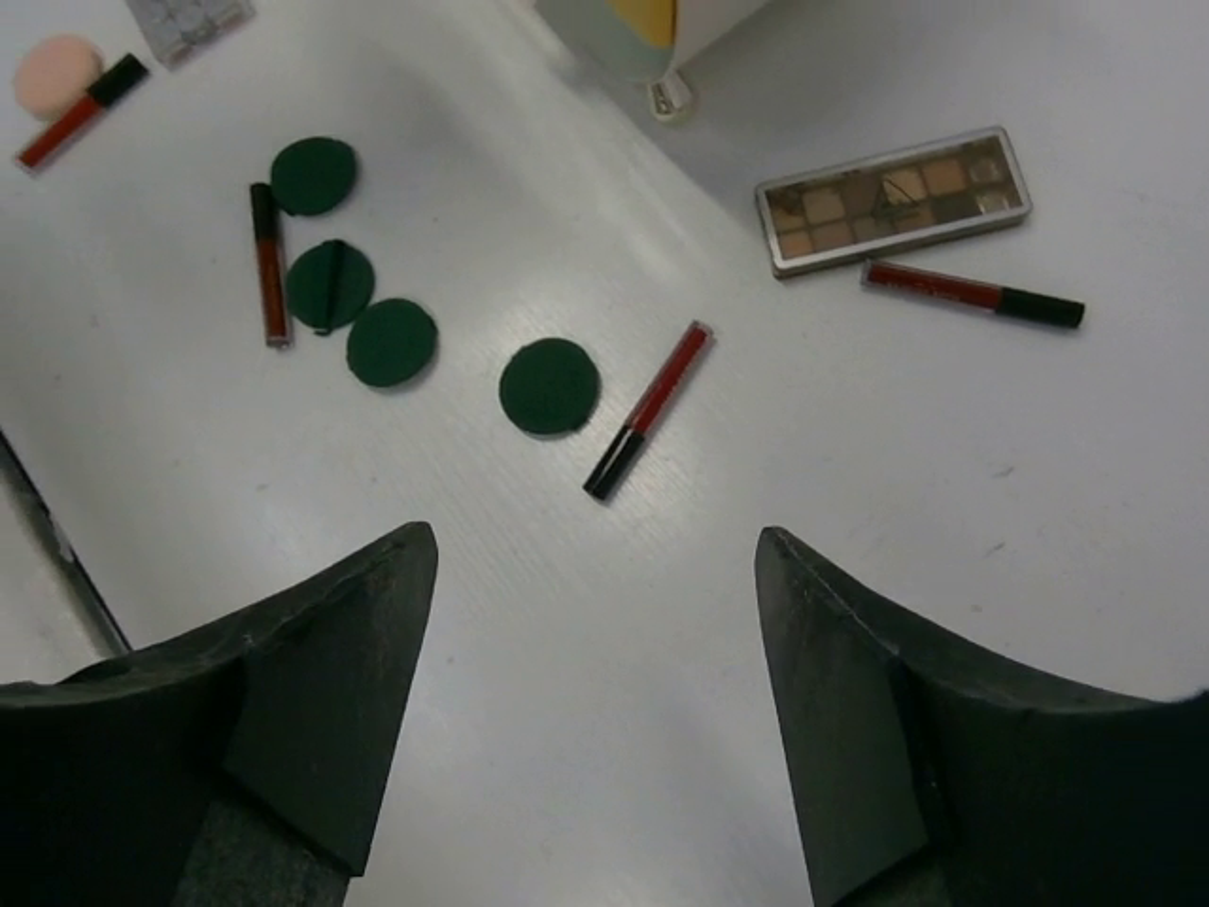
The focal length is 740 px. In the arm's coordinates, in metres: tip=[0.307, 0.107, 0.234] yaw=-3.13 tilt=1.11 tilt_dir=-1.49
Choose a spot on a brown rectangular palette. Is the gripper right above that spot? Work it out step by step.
Brown rectangular palette: at (954, 188)
Spot straight below the gripper: (672, 594)
Error right in the image ~ 0.147 m
Error up in the image ~ 0.203 m
Image right, in the arm's axes = (cos(yaw), sin(yaw)) = (cos(-3.13), sin(-3.13)) = (-1.000, -0.012)
Image up, in the arm's axes = (-sin(yaw), cos(yaw)) = (0.012, -1.000)
Move = error right * image right + error up * image up = 0.147 * (-1.000, -0.012) + 0.203 * (0.012, -1.000) = (-0.145, -0.205) m
Goal = tip + move = (0.307, 0.107) + (-0.145, -0.205) = (0.162, -0.098) m
Length of the move = sqrt((-0.145)**2 + (-0.205)**2) = 0.251 m
Lined up (within 0.02 m)? 0.251 >= 0.02, so no
